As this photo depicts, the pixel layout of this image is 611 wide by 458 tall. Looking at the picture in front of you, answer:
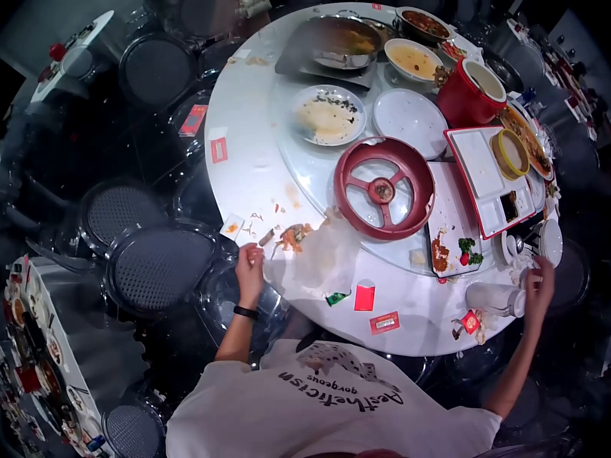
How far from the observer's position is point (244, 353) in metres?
0.431

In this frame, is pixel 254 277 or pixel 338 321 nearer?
pixel 254 277

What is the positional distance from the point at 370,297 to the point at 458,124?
0.671 meters

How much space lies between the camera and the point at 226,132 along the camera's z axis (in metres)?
0.741

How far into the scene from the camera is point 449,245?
61.8cm

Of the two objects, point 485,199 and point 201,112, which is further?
point 201,112

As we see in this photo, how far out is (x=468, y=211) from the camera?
2.052 feet

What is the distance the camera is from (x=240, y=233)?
0.681 metres

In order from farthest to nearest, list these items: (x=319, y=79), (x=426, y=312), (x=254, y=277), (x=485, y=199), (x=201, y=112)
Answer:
1. (x=201, y=112)
2. (x=319, y=79)
3. (x=426, y=312)
4. (x=485, y=199)
5. (x=254, y=277)

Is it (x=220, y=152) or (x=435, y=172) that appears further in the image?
(x=220, y=152)

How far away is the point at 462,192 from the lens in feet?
2.076

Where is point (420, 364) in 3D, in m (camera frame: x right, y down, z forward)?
(0.681, 0.780, 1.077)

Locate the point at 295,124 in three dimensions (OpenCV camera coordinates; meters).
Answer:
(-0.030, -0.339, 0.707)

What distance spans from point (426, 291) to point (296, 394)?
1.801 ft

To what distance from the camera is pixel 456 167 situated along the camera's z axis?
64.5 centimetres

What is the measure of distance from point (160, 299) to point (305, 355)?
2.106 feet

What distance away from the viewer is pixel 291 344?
0.561 m

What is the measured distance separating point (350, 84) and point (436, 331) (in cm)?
88.4

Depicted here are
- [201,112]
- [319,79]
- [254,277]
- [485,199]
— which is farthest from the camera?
[201,112]

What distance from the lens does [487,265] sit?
63.3 centimetres

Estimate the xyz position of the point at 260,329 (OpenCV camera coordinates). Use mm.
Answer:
(-205, 468, 1006)

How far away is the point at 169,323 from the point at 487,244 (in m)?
1.985

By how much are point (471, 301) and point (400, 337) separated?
0.287 meters
